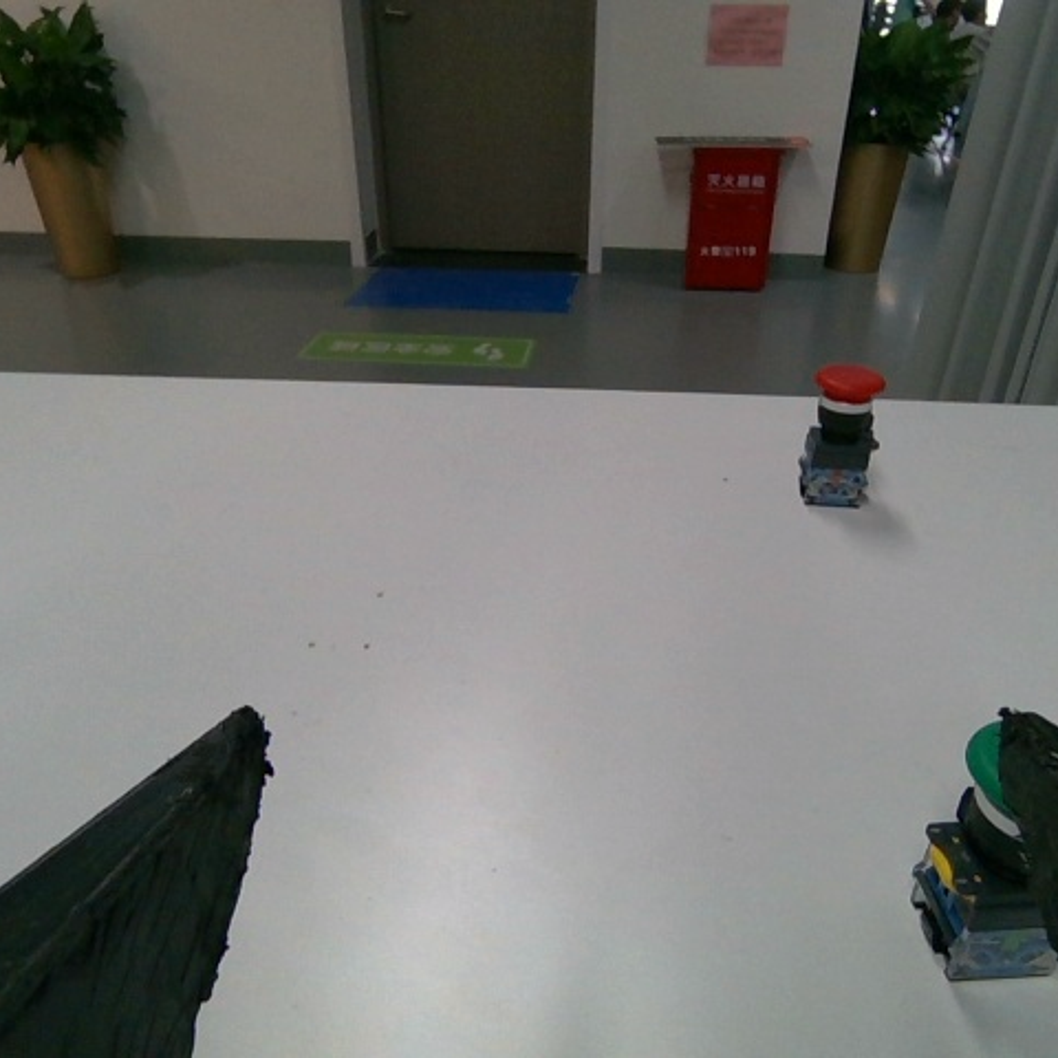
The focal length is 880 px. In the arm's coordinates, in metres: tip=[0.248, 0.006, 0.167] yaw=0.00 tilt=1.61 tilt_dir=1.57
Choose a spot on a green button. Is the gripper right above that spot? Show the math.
Green button: at (964, 893)
Going straight down, the gripper lands: below the picture
Gap right in the picture ≈ 0.100 m
Gap up in the picture ≈ 0.083 m
Picture right, in the arm's axes = (cos(yaw), sin(yaw)) = (cos(0.00), sin(0.00)) = (1.000, 0.000)
Picture up, in the arm's axes = (-sin(yaw), cos(yaw)) = (0.000, 1.000)
Move = gap right × picture right + gap up × picture up = 0.100 × (1.000, 0.000) + 0.083 × (0.000, 1.000) = (0.100, 0.083) m
New position = tip + move = (0.248, 0.006) + (0.100, 0.083) = (0.348, 0.089) m
Distance to move = √(0.100² + 0.083²) = 0.130 m
Lined up (within 0.02 m)? 0.130 ≥ 0.02, so no
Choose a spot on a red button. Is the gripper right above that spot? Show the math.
Red button: at (845, 437)
Going straight down, the gripper lands: below the picture
Gap right in the picture ≈ 0.152 m
Gap up in the picture ≈ 0.375 m
Picture right, in the arm's axes = (cos(yaw), sin(yaw)) = (cos(0.00), sin(0.00)) = (1.000, 0.000)
Picture up, in the arm's axes = (-sin(yaw), cos(yaw)) = (0.000, 1.000)
Move = gap right × picture right + gap up × picture up = 0.152 × (1.000, 0.000) + 0.375 × (0.000, 1.000) = (0.152, 0.375) m
New position = tip + move = (0.248, 0.006) + (0.152, 0.375) = (0.400, 0.381) m
Distance to move = √(0.152² + 0.375²) = 0.405 m
Lined up (within 0.02 m)? 0.405 ≥ 0.02, so no
